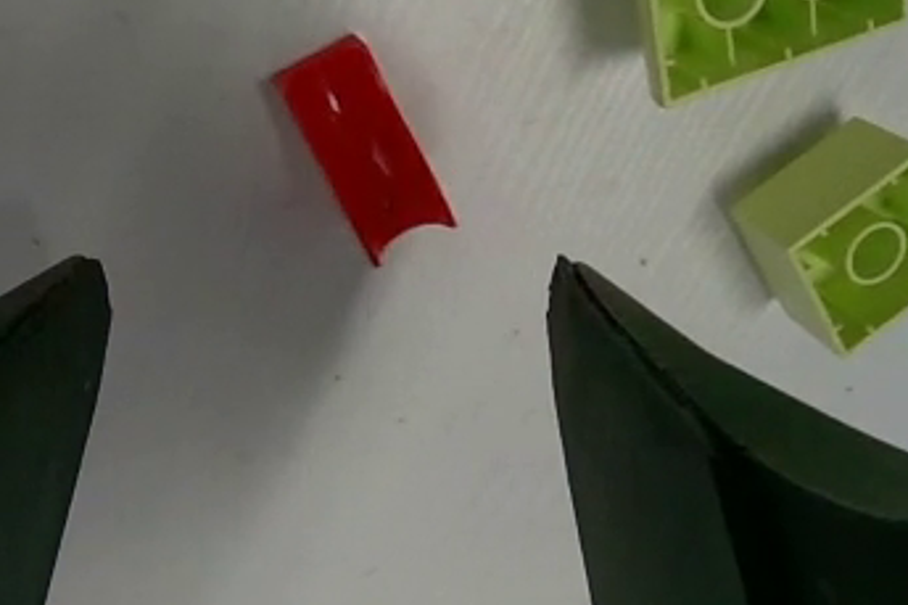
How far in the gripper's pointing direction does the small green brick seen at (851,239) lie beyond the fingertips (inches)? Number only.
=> 1.2
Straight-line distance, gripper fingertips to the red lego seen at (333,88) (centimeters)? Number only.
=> 3.6
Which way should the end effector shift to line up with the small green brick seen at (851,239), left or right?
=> right
